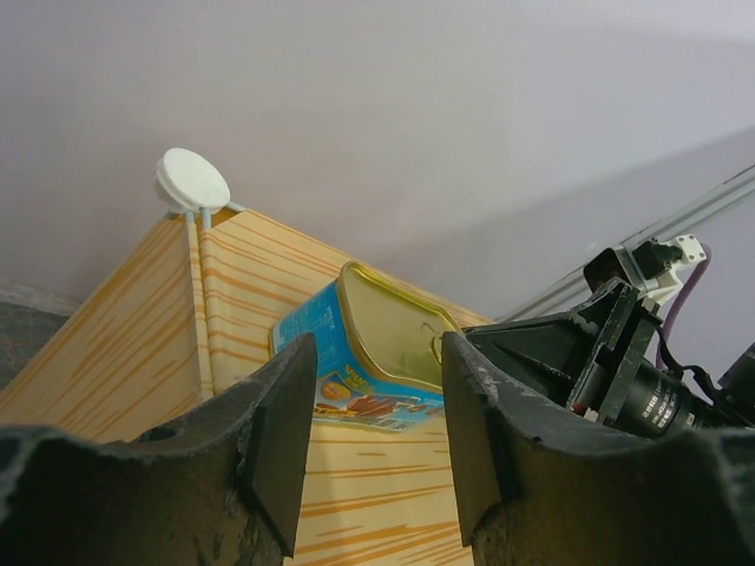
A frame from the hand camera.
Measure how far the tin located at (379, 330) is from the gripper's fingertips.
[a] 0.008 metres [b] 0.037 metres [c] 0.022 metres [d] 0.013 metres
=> [b] 0.037 metres
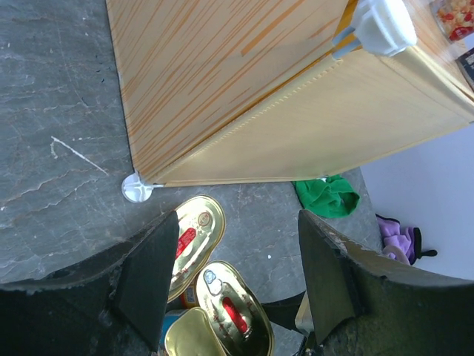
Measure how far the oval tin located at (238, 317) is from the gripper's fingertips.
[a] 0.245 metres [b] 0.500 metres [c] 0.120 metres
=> [a] 0.245 metres
